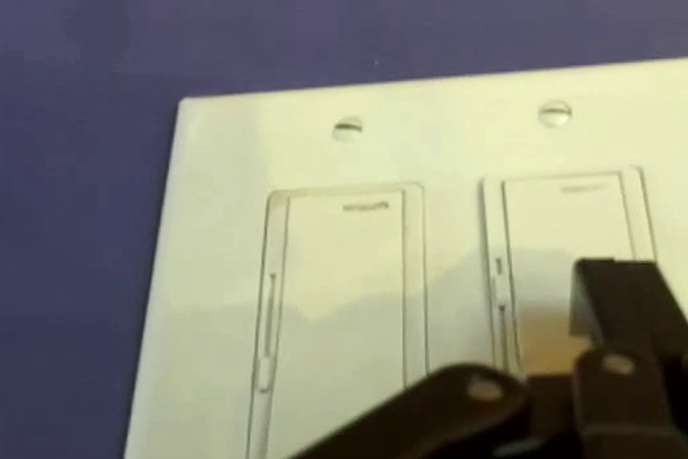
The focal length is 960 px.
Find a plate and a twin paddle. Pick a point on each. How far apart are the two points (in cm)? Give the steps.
Plate: pixel (452, 146), depth: about 21.2 cm
Twin paddle: pixel (343, 308), depth: about 19.5 cm
Difference across the image: about 4.1 cm
Depth difference = 21.2 - 19.5 = 1.7 cm
Straight-line distance = sqrt(difference across the image^2 + depth difference^2) = sqrt(4.1^2 + 1.7^2) = 4.4 cm
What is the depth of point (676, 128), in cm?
21.1
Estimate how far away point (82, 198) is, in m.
0.215
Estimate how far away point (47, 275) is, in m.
0.207
